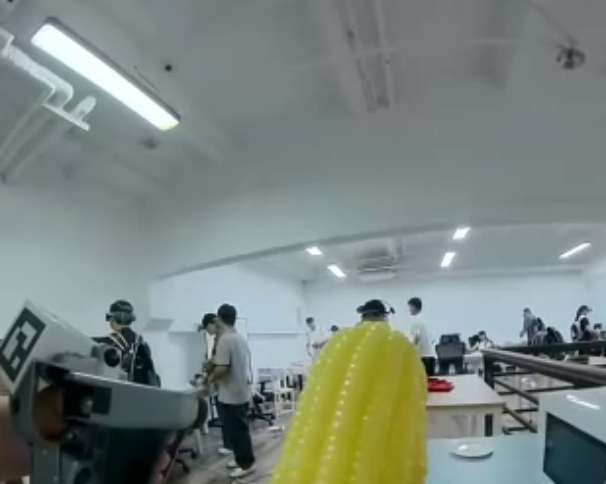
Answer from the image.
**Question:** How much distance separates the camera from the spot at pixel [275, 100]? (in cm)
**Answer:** 275.5 cm

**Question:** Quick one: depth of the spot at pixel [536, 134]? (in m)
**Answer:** 2.274 m

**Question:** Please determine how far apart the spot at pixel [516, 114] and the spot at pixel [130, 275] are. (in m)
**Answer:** 4.064 m

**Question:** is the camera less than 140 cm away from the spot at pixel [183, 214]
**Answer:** no

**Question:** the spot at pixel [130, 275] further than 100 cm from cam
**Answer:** yes

